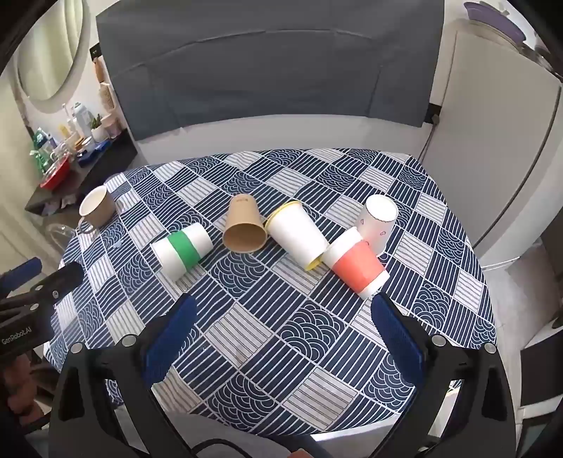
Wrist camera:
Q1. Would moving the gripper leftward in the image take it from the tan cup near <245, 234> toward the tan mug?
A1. yes

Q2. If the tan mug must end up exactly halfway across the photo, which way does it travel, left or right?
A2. right

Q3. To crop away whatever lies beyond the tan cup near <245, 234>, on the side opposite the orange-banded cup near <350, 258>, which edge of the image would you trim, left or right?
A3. left

